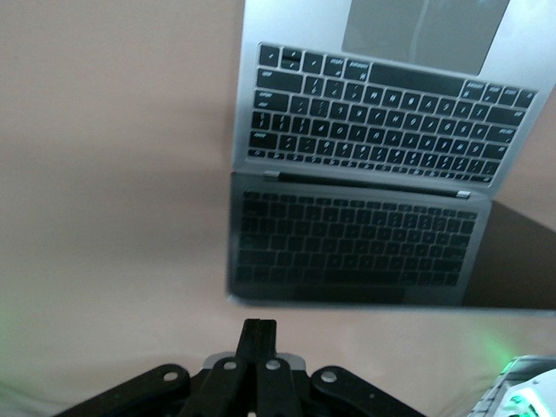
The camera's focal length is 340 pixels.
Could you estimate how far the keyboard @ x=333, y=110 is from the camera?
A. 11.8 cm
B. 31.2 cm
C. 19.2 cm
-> B
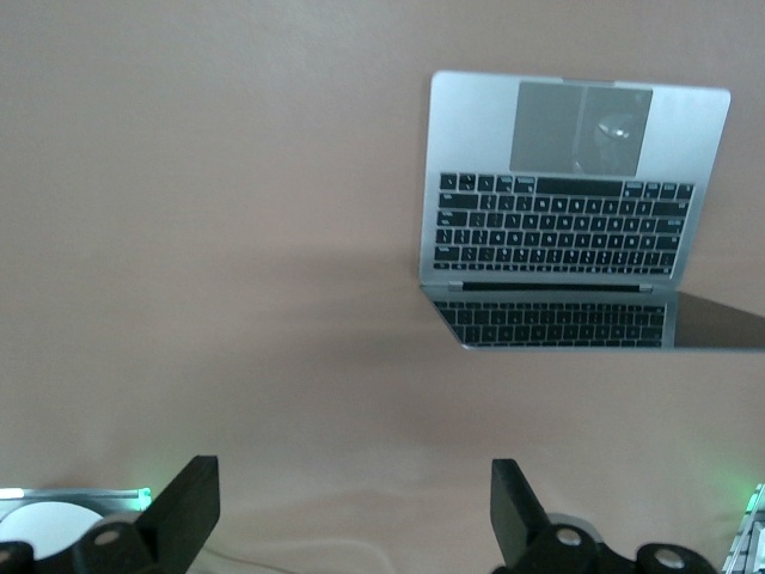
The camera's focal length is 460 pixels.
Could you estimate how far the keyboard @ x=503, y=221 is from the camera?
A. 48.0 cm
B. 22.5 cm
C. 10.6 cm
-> A
